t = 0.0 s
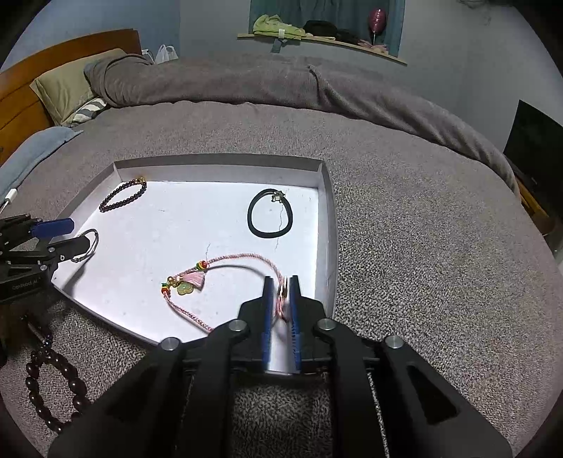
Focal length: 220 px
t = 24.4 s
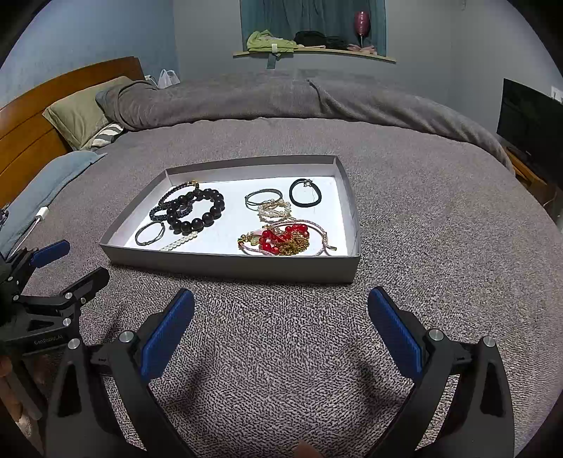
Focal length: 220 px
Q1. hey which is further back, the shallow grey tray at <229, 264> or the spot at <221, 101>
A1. The spot at <221, 101>

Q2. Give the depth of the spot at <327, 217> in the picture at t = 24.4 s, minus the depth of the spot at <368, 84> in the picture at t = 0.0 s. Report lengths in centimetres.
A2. -22.9 cm

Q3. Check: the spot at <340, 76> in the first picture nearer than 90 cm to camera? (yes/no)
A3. Yes

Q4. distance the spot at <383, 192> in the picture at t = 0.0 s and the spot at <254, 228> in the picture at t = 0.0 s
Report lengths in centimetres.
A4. 17.0 cm

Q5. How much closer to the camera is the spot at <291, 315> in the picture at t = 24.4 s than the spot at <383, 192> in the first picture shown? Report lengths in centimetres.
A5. 8.7 cm

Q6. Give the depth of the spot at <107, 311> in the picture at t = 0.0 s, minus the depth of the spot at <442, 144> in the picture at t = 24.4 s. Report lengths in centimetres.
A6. -32.4 cm

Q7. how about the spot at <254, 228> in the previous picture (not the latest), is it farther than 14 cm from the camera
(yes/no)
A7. Yes

